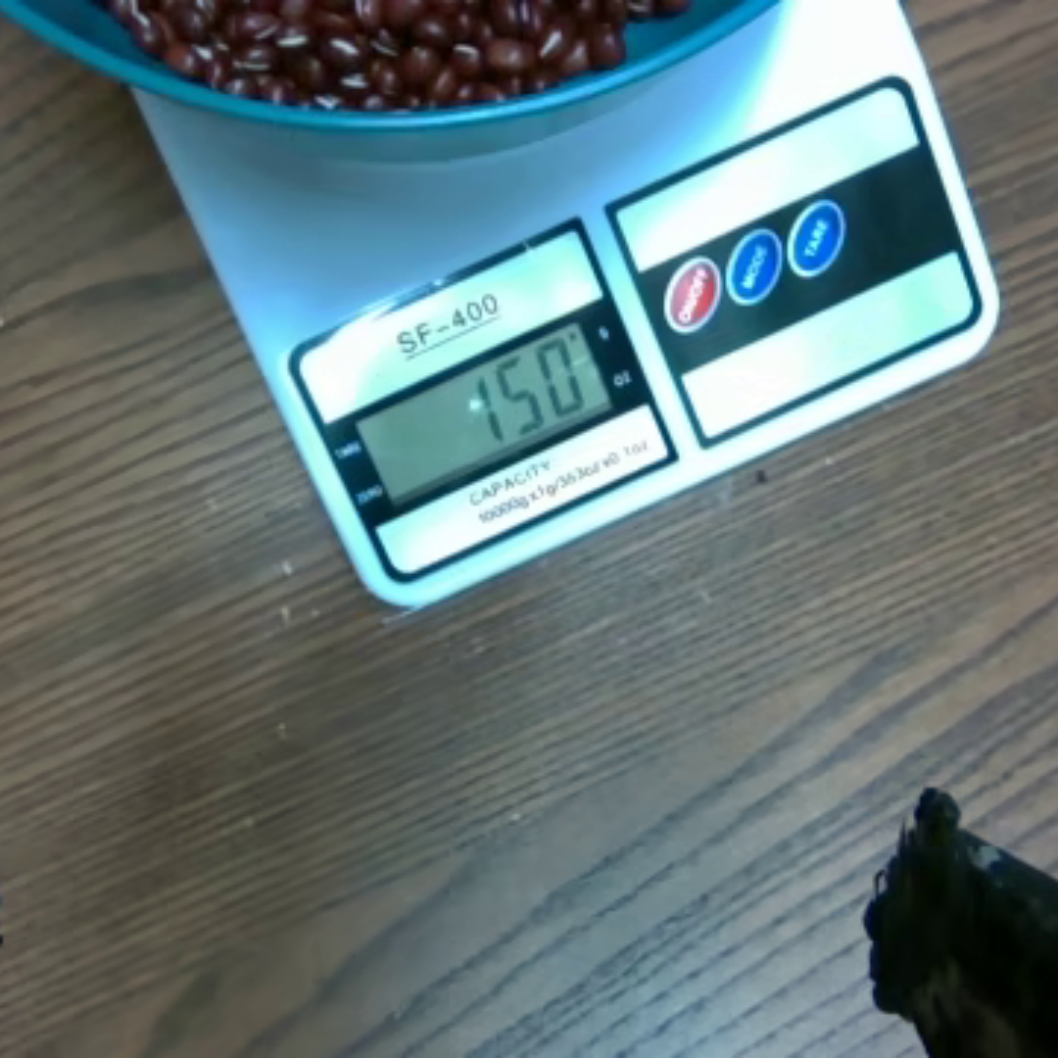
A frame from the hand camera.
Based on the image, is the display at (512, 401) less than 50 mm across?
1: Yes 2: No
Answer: 1
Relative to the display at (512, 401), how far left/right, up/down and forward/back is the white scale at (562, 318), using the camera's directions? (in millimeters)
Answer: right: 10 mm, up: 17 mm and back: 2 mm
